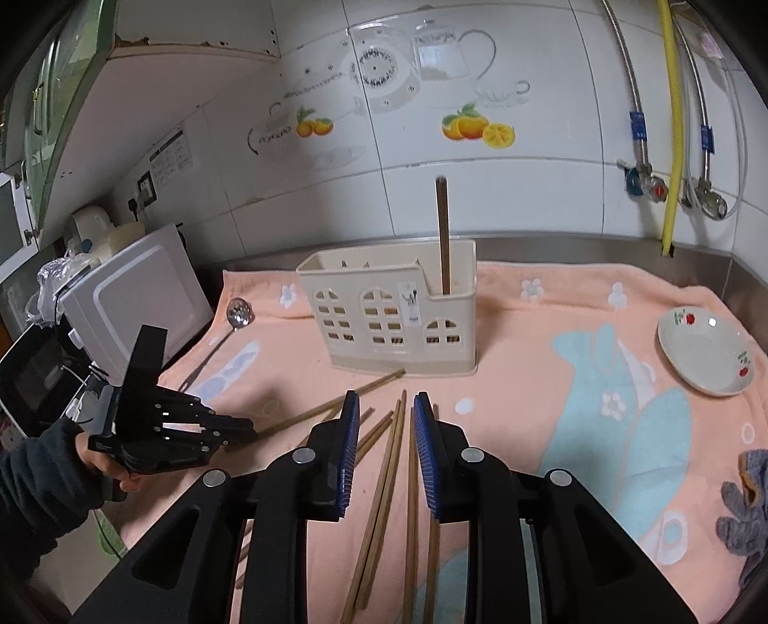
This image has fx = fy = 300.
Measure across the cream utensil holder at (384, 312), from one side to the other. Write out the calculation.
Physical span ≈ 15.0 cm
Edges: (386, 243), (390, 370)
Span in the image = √((390 - 386)² + (370 - 243)²) = 127 px
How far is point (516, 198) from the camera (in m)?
0.359
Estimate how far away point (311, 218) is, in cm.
47.7
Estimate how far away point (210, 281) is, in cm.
60.2
